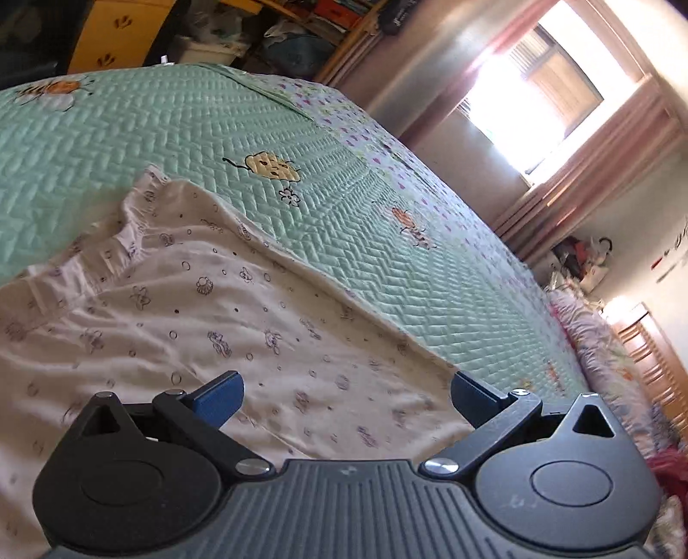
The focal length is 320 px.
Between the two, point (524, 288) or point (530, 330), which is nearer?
point (530, 330)

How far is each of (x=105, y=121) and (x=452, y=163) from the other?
7.472 feet

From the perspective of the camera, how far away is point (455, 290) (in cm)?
55.5

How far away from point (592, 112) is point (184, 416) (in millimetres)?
3453

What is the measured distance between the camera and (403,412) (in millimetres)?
264

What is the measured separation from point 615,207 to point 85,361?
9.948ft

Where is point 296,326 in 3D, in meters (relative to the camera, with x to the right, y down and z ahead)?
(-0.041, 0.022, 0.250)

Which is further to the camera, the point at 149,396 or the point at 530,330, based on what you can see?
the point at 530,330

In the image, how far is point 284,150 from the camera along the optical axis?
1.488ft

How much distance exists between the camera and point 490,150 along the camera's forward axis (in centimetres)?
201.2

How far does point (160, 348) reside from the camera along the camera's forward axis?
6.35 inches

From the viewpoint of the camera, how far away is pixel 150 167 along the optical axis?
218 millimetres

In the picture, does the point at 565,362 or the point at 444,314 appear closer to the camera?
the point at 444,314

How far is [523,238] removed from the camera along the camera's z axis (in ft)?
7.214

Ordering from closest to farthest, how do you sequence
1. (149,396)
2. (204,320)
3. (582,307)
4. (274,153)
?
1. (149,396)
2. (204,320)
3. (274,153)
4. (582,307)

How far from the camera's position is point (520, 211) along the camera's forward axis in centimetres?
211.8

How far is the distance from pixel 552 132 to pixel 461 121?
99.0cm

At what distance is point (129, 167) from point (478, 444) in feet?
1.044

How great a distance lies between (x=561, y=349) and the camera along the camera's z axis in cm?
99.2

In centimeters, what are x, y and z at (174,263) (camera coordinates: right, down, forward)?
(-12.2, -2.3, 20.0)

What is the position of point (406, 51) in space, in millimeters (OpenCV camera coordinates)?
(371, -1587, 1602)

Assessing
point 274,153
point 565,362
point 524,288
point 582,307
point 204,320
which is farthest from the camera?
point 582,307

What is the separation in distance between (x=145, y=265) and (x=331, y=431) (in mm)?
169
